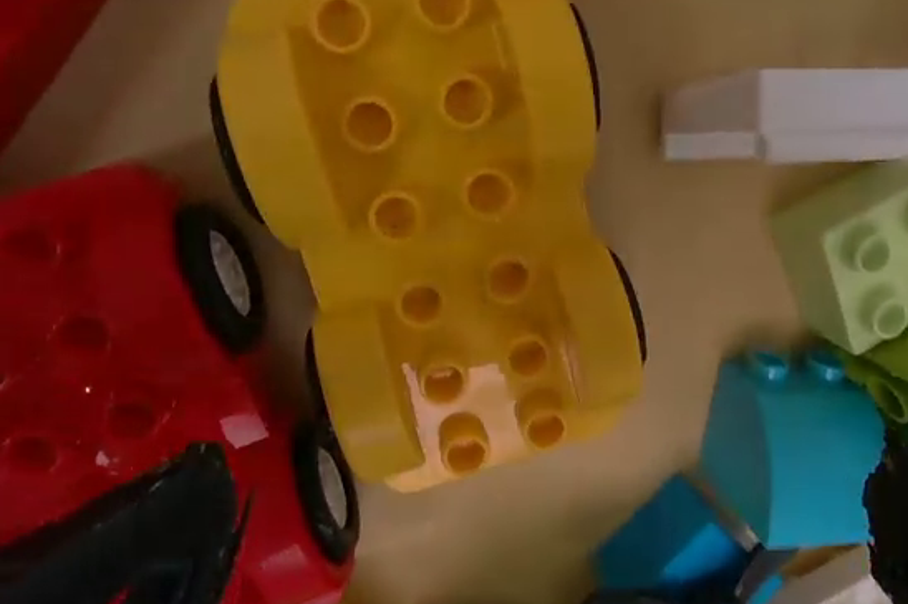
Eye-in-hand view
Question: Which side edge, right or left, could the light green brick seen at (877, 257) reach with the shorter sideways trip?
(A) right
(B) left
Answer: A

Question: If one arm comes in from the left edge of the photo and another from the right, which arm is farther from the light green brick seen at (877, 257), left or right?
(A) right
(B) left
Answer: B

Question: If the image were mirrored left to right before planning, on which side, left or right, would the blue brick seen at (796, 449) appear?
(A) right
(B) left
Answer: B

